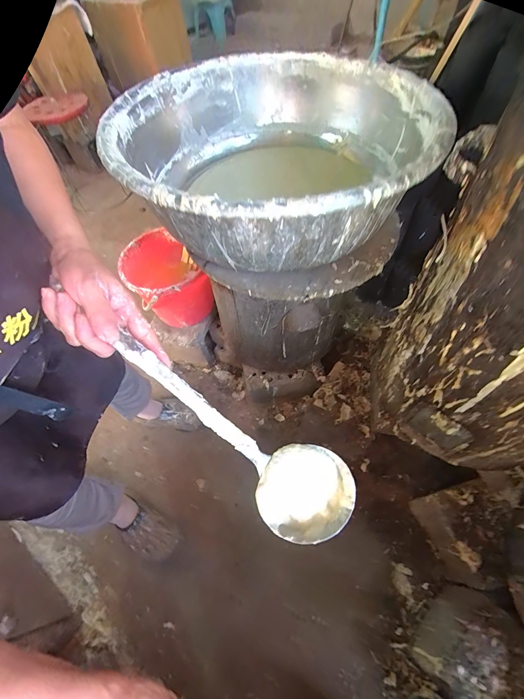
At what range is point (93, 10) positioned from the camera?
1782mm

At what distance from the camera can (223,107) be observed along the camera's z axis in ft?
2.352

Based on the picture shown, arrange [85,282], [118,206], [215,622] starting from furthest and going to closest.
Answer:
[118,206] > [215,622] > [85,282]

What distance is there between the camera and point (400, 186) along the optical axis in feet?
1.270

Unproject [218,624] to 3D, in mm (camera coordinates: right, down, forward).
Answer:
(-106, 679, 753)

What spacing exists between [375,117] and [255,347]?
22.20 inches

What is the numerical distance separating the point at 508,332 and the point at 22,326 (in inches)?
20.90

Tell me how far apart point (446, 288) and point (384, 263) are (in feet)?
0.582

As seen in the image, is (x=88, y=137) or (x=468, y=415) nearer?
(x=468, y=415)

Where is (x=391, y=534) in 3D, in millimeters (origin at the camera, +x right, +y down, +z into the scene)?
(352, 500, 825)

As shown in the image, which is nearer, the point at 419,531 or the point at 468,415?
the point at 468,415

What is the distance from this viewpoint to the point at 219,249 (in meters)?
0.488

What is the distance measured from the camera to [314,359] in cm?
88.4

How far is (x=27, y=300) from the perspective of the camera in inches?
11.27

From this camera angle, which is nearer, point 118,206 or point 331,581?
point 331,581

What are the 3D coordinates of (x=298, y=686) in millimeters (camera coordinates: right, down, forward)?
(83, 763, 690)

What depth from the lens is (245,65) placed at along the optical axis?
2.178ft

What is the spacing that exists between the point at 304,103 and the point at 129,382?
0.790 metres

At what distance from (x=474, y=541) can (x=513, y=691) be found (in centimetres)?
22.5

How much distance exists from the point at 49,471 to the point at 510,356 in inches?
27.68

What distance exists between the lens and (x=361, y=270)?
0.582 meters

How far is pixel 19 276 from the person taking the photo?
27.1cm

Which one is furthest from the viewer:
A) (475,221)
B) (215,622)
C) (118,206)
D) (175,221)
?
(118,206)
